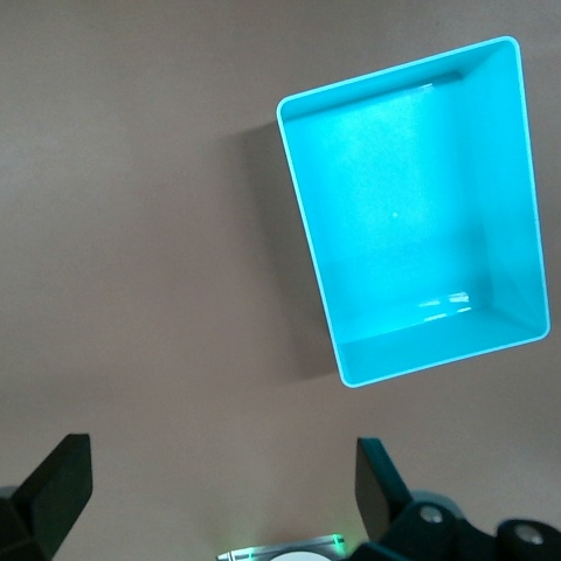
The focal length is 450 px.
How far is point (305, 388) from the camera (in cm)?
62.4
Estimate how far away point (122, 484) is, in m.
0.655
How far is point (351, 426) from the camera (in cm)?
63.9
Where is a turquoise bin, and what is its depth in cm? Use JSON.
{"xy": [409, 154], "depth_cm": 55.0}
